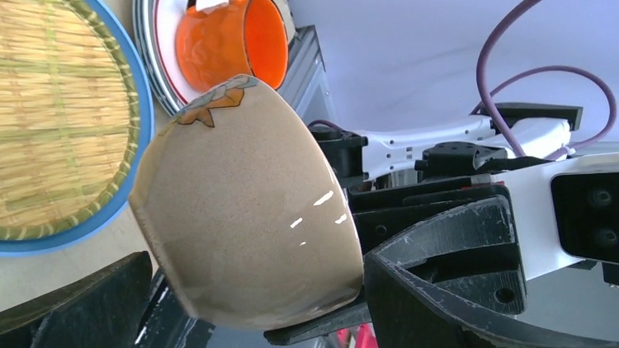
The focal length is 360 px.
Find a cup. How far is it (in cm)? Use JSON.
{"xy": [238, 204], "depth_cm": 11.3}
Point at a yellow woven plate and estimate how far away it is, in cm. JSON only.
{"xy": [29, 117], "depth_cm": 24.1}
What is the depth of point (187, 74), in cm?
35.6
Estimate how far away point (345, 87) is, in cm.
75.6
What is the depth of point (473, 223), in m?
0.167
